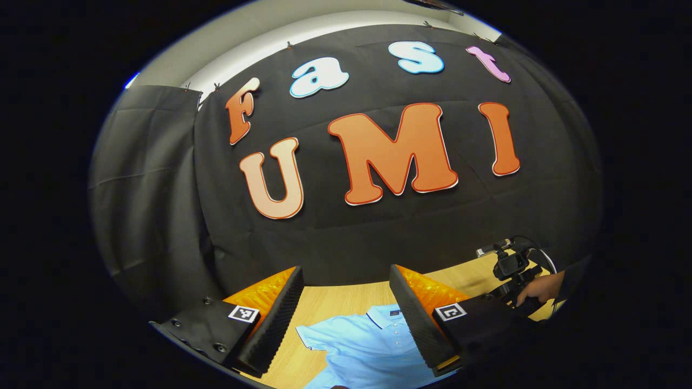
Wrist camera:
The spot at x=456, y=104 closer than the spot at x=301, y=88? Reply YES or NO.

YES

The spot at x=478, y=154 closer than the spot at x=261, y=206? Reply YES or NO.

YES

The spot at x=270, y=213 closer than the spot at x=482, y=190? Reply YES or NO.

NO

